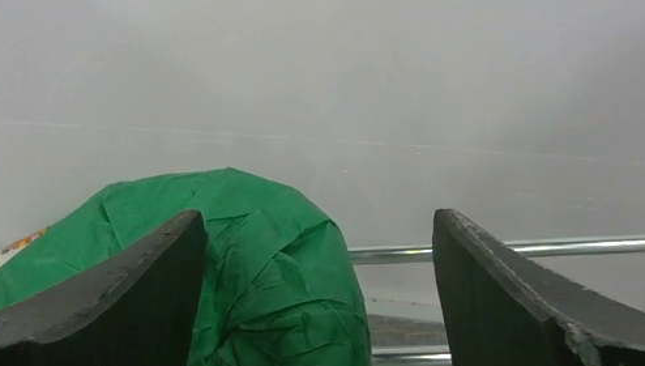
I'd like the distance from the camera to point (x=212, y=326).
Roughly 13.9 cm.

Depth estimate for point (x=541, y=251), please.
Roughly 29.3 cm.

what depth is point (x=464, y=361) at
Roughly 11.3 cm from the viewpoint.

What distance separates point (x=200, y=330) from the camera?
Its depth is about 13.8 cm.

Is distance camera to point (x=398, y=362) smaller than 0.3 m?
no

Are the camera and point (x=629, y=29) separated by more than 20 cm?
yes

